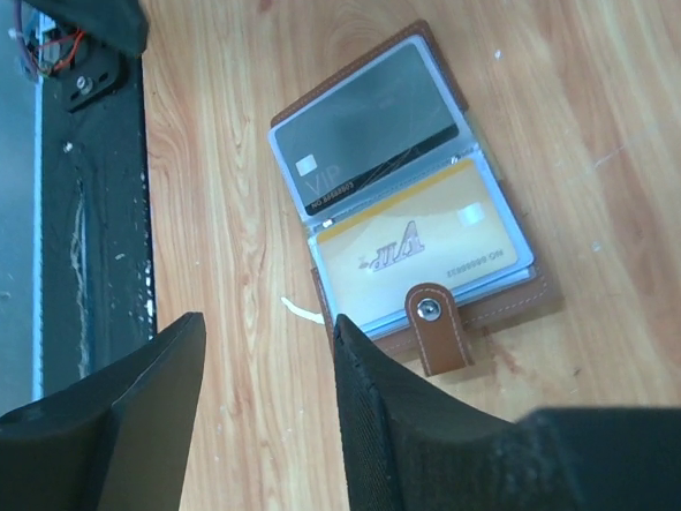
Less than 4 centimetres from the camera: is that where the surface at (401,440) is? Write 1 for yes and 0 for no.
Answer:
0
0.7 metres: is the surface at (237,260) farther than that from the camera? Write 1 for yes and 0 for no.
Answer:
0
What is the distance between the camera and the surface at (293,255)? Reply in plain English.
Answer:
The estimated depth of the surface at (293,255) from the camera is 28.1 centimetres.
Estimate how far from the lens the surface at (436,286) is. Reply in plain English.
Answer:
Measured from the camera, the surface at (436,286) is 21.0 centimetres away.
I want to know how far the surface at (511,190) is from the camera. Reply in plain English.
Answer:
Seen from the camera, the surface at (511,190) lies at a depth of 23.7 centimetres.
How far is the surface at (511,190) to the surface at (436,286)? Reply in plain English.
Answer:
The distance of the surface at (511,190) from the surface at (436,286) is about 6.3 centimetres.
